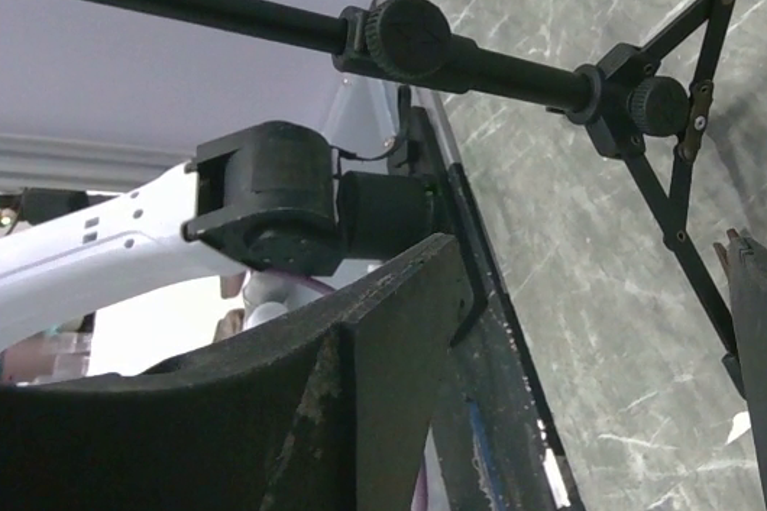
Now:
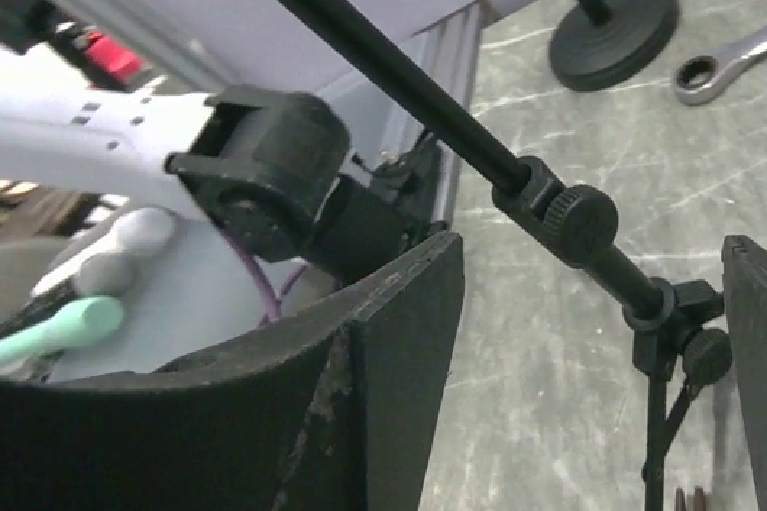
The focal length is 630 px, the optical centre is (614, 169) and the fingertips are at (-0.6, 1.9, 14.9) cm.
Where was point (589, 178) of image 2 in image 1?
[537, 42]
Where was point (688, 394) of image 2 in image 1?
[684, 160]
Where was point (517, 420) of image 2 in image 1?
[582, 273]
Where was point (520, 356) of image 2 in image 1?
[560, 223]
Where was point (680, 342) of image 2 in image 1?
[628, 108]
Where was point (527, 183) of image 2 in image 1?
[346, 34]
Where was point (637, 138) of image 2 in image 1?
out of view
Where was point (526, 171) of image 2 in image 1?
[343, 25]
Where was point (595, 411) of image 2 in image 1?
[633, 223]
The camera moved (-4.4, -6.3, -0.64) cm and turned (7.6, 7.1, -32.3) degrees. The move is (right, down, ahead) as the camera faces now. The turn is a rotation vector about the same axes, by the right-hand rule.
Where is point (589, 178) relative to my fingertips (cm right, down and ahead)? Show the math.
Same point in image 1: (537, 42)
Lens distortion: small
With the camera's turn undone = (537, 42) rotated by (-7.6, -7.1, 32.3) degrees = (520, 79)
Shift in y = 79 - 178 = -99 px
Pixels from centre = 79 - 169 = -90 px
Depth = (focal length · move down - pixels from centre · move ahead) / shift = (630 · (-6.3) - (-90) · (-0.64)) / (-99) = (-3969 - 57.6) / (-99) = -4026.6 / (-99) = 40.7 cm
Right of the camera = (x - centre x) · depth / focal length = (589 - 614) · 40.7 / 630 = -1.6 cm
Down from the camera = (y - centre y) · depth / focal length = (178 - 169) · 40.7 / 630 = 0.6 cm
From the fingertips = (right, down, depth) - fingertips = (-1.6, 0.6, 40.7) - (-0.6, 1.9, 14.9) = (-1.0, -1.3, 25.8) cm
Between the fingers? no
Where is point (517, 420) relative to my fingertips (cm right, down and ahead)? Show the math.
Same point in image 1: (582, 273)
Lens distortion: small
With the camera's turn undone = (582, 273) rotated by (-7.6, -7.1, 32.3) degrees = (428, 302)
Shift in y = 302 - 420 = -118 px
Pixels from centre = 302 - 169 = 133 px
Depth = (focal length · move down - pixels from centre · move ahead) / shift = (630 · (-6.3) - 133 · (-0.64)) / (-118) = (-3969 - (-85.12)) / (-118) = -3883.88 / (-118) = 32.9 cm
Right of the camera = (x - centre x) · depth / focal length = (517 - 614) · 32.9 / 630 = -5.1 cm
Down from the camera = (y - centre y) · depth / focal length = (420 - 169) · 32.9 / 630 = 13.1 cm
From the fingertips = (right, down, depth) - fingertips = (-5.1, 13.1, 32.9) - (-0.6, 1.9, 14.9) = (-4.5, 11.2, 18.0) cm
Between the fingers? no
